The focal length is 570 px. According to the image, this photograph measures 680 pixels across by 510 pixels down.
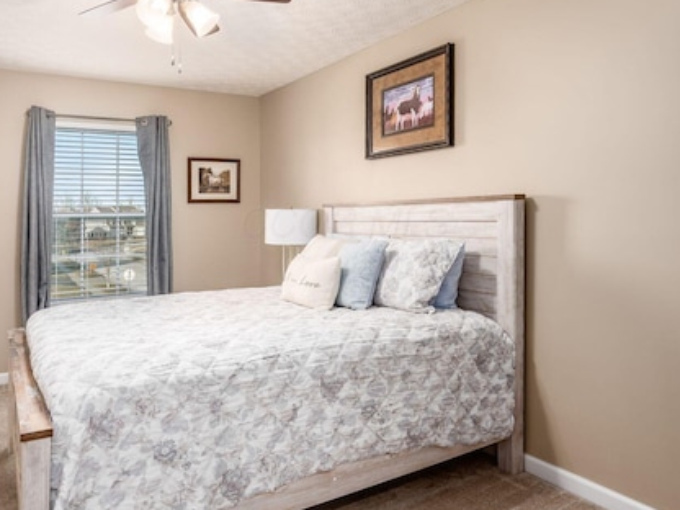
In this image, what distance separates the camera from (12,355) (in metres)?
2.81

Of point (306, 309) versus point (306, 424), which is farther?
point (306, 309)

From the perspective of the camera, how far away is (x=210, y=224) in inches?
212

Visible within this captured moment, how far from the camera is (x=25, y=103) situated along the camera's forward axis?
453cm

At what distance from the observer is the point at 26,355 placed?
9.27 ft

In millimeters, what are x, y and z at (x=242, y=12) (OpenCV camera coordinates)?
(-568, -1417, 3236)

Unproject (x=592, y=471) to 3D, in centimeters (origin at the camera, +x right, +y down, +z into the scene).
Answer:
(115, 98, 264)

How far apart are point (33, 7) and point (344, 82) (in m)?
2.08

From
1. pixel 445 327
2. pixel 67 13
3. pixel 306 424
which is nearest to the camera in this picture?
pixel 306 424

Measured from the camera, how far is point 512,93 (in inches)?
114

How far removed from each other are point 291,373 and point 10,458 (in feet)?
6.37

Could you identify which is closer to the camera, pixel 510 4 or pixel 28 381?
pixel 28 381

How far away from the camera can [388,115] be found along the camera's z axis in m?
3.73

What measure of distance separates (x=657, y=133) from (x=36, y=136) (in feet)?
14.3

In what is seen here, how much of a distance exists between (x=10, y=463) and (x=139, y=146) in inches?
110

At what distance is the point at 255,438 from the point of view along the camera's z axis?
2.13 m

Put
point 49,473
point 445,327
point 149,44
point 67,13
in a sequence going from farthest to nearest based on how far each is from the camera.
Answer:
point 149,44
point 67,13
point 445,327
point 49,473

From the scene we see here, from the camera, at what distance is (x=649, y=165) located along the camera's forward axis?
91.2 inches

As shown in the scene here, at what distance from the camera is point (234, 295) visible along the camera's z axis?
3.59m

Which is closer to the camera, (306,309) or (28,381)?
(28,381)

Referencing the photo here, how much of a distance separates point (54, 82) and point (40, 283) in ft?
5.41

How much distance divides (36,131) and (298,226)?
2.23m

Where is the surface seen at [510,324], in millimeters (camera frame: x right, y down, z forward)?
(849, 342, 2843)
